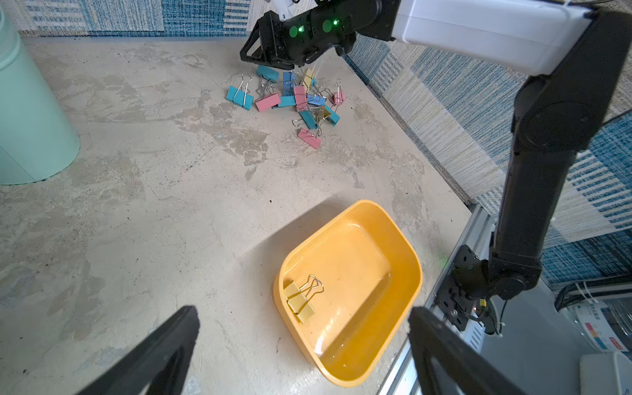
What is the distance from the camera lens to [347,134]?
1.864ft

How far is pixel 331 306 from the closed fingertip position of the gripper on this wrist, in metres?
0.278

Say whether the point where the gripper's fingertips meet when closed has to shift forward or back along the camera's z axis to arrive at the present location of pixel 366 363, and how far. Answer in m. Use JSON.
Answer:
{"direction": "forward", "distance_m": 0.175}

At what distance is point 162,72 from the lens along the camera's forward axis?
416mm

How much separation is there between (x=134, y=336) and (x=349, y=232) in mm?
334

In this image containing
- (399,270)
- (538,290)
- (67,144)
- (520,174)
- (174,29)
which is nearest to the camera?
(67,144)

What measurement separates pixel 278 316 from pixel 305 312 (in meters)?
0.039

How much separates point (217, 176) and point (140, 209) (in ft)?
0.369

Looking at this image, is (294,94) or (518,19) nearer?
(518,19)

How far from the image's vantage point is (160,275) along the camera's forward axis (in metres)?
0.277

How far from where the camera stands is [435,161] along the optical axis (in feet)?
2.339

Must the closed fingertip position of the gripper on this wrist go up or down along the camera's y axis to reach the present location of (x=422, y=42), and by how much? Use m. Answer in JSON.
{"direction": "up", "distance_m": 0.230}

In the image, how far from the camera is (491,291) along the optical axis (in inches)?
16.40

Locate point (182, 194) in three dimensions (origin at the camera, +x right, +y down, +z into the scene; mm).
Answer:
(-185, 5, 331)

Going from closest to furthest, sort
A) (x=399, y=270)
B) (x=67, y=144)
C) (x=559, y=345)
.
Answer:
(x=67, y=144) < (x=399, y=270) < (x=559, y=345)

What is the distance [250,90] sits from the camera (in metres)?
0.495

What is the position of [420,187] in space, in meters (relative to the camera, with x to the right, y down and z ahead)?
(0.309, -0.010, 0.594)

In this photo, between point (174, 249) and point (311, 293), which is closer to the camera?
point (174, 249)

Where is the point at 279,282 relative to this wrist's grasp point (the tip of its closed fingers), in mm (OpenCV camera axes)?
(-32, 54, 173)

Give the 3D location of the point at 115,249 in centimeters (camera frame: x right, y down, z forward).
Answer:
(-23.2, 6.6, 27.0)

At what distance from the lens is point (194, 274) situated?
0.292 m

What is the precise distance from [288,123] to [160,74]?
254mm

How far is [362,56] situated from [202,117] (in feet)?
1.985

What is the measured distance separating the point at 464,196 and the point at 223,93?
2.383ft

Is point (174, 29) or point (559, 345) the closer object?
point (174, 29)

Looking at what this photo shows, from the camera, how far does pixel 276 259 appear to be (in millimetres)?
346

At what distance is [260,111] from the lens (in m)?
0.474
